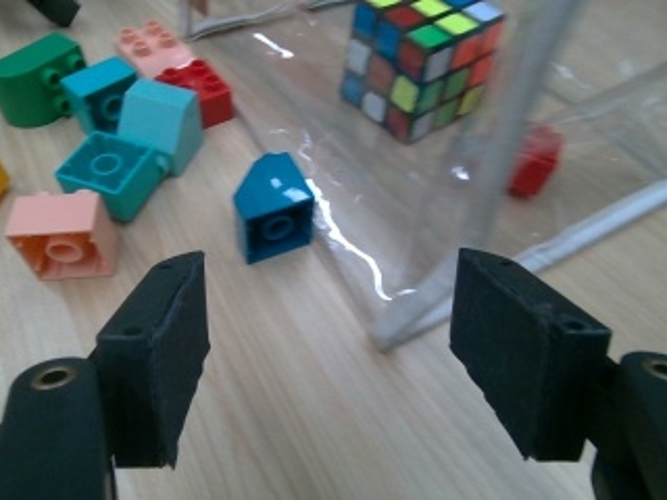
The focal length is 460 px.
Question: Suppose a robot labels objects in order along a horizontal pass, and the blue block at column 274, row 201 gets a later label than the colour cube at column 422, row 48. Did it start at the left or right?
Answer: Right

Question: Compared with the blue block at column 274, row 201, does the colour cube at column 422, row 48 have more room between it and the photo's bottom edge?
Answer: Yes

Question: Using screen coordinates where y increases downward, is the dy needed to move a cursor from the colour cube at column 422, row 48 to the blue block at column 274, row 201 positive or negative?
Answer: Positive

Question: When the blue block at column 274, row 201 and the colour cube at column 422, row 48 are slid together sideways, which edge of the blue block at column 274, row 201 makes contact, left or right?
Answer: Right

